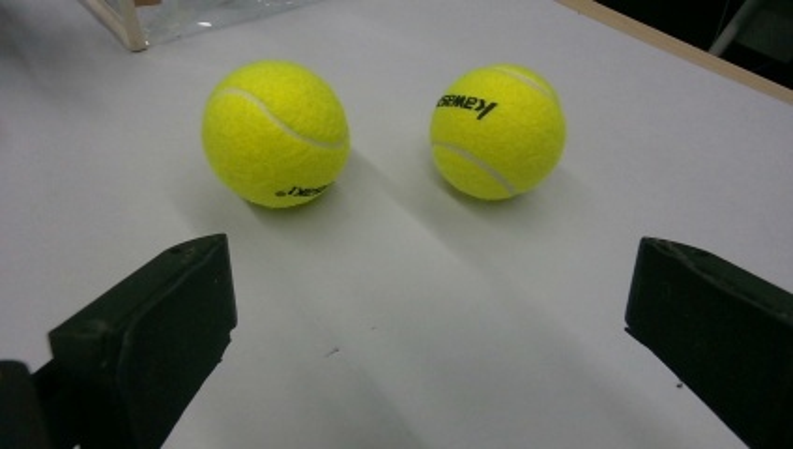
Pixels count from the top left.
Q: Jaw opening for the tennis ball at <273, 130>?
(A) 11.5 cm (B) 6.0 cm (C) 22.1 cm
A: (B)
